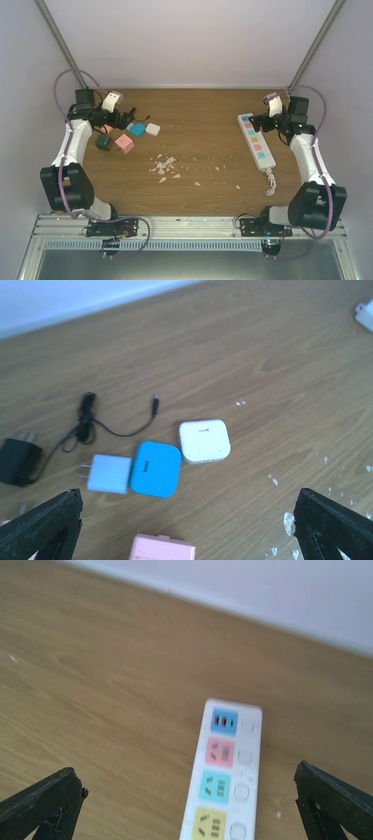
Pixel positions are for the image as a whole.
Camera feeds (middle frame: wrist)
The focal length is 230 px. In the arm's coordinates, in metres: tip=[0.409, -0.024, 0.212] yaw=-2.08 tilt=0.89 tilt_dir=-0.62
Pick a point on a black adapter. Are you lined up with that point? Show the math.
Black adapter: at (17, 461)
Going straight down, the gripper lands at: (165, 521)
Offset right in the picture ≈ -0.165 m
Offset up in the picture ≈ 0.060 m
Picture right, in the arm's axes = (cos(yaw), sin(yaw)) = (cos(-2.08), sin(-2.08)) = (-0.487, -0.873)
Picture up, in the arm's axes = (-sin(yaw), cos(yaw)) = (0.873, -0.487)
Move = offset right · picture right + offset up · picture up = -0.165 · (-0.487, -0.873) + 0.060 · (0.873, -0.487) = (0.133, 0.115) m
Goal = tip + move = (0.409, -0.024) + (0.133, 0.115) = (0.542, 0.091) m
Distance to move = √(0.133² + 0.115²) = 0.176 m
Lined up (within 0.02 m)? 0.176 ≥ 0.02, so no
